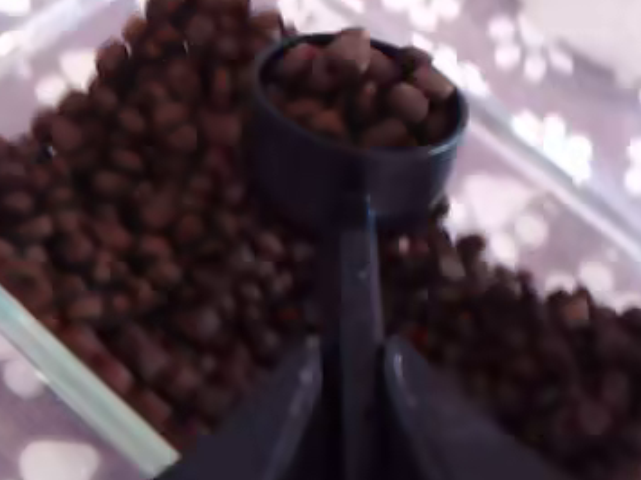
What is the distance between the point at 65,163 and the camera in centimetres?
20.9

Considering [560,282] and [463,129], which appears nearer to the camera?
[463,129]

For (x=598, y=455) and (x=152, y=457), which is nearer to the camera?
(x=152, y=457)

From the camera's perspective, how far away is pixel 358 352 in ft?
0.40

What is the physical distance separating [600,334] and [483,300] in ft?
0.10

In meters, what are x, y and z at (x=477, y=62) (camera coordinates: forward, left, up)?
(0.296, -0.058, 0.065)

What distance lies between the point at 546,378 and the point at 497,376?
0.039ft

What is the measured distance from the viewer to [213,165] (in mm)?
218

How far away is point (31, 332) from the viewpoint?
0.17 m

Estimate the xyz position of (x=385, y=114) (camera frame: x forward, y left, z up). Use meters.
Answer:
(0.165, -0.013, 0.026)

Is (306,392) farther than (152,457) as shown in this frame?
No

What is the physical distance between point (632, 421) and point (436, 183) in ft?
0.26

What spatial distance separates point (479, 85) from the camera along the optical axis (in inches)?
11.46

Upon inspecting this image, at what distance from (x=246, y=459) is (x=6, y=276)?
0.11 meters

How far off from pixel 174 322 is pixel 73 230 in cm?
3.4

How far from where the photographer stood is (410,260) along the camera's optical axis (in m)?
0.22

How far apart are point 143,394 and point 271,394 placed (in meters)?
0.09

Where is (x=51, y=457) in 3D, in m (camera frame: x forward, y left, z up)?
(0.217, 0.069, -0.056)

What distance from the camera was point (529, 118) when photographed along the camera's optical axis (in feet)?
0.95

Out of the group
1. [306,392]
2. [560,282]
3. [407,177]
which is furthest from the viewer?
[560,282]

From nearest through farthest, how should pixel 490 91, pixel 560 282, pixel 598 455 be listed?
pixel 598 455 < pixel 560 282 < pixel 490 91

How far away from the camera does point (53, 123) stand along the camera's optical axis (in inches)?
8.24

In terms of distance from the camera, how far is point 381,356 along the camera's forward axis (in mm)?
123
